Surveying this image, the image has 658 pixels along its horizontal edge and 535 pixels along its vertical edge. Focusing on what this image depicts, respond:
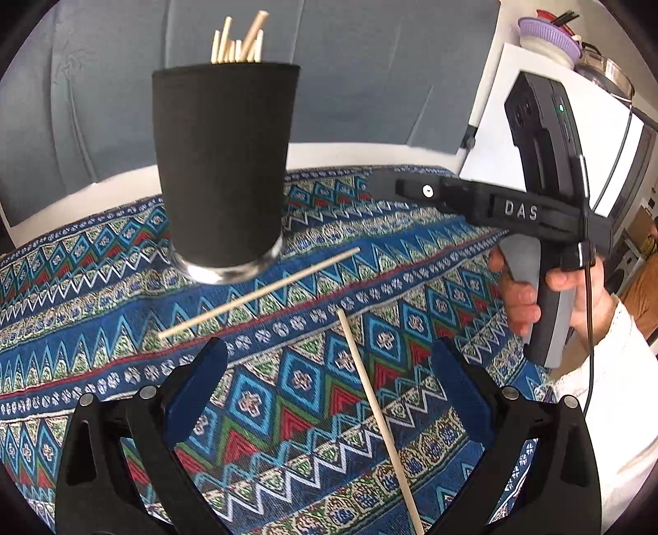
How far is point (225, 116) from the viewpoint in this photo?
0.380 feet

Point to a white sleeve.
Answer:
(596, 361)

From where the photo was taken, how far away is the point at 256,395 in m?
0.140

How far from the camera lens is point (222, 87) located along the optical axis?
102mm

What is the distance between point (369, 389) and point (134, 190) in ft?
1.441

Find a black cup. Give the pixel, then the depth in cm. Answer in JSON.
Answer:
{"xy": [223, 164], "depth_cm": 13.8}

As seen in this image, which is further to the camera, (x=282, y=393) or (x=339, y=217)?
(x=339, y=217)

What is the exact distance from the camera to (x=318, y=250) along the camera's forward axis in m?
0.245

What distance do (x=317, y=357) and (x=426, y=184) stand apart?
0.428ft

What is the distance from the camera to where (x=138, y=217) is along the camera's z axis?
0.754ft

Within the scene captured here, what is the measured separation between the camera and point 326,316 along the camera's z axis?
194mm

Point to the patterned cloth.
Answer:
[103, 287]

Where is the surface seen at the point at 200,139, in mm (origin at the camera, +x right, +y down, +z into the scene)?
(-75, -76, 121)

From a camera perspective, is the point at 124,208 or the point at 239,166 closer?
the point at 239,166

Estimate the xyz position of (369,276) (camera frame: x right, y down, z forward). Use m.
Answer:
(0.038, 0.007, 0.234)

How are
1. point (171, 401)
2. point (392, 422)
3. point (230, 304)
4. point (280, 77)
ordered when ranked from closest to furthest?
point (171, 401) → point (280, 77) → point (392, 422) → point (230, 304)

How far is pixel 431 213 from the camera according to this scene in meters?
0.351

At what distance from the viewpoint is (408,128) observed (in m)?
0.537

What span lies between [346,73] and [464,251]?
37.3 centimetres

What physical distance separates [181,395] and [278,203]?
6.46 inches
